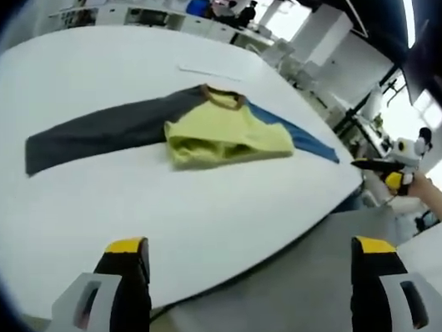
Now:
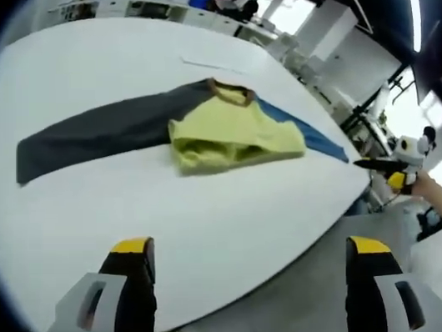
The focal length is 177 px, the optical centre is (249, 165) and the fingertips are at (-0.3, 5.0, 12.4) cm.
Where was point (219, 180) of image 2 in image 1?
[211, 176]
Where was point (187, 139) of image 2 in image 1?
[181, 137]
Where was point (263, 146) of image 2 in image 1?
[251, 145]
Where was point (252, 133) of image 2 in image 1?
[241, 133]
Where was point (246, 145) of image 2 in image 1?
[234, 144]
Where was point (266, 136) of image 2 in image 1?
[255, 136]
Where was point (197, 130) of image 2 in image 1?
[190, 130]
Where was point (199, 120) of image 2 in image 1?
[193, 122]
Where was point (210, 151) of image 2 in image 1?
[201, 148]
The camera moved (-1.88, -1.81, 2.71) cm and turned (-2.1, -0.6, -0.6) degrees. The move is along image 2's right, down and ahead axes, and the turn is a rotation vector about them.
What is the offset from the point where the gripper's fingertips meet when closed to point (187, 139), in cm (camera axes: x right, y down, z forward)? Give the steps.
Match in image 1: (181, 137)
Lens distortion: small
Corrected for the turn = (181, 137) rotated by (2.1, 0.6, 0.6) degrees = (183, 130)
Parallax in y = 130 − 139 = -9 px, too small to triangulate
Depth by eye ≈ 23.9 cm
Right of the camera ≈ -8.8 cm
Down from the camera ≈ -3.7 cm
Offset = (right, down, depth) − fingertips = (-8.8, -3.7, 23.9) − (-0.3, 5.0, 12.4) = (-8.5, -8.7, 11.5) cm
Between the fingers? no
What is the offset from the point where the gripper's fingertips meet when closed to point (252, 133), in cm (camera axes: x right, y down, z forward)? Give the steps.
Match in image 1: (241, 133)
Lens distortion: small
Corrected for the turn = (241, 133) rotated by (2.1, 0.6, 0.6) degrees = (243, 126)
Parallax in x = 243 − 252 = -9 px, too small to triangulate
Depth by eye ≈ 32.9 cm
Right of the camera = (x − centre x) × depth ÷ focal length = (252 − 249) × 32.9 ÷ 177 = 0.6 cm
Down from the camera = (y − centre y) × depth ÷ focal length = (133 − 165) × 32.9 ÷ 177 = -5.9 cm
Offset = (right, down, depth) − fingertips = (0.6, -5.9, 32.9) − (-0.3, 5.0, 12.4) = (0.9, -10.9, 20.5) cm
Between the fingers? no
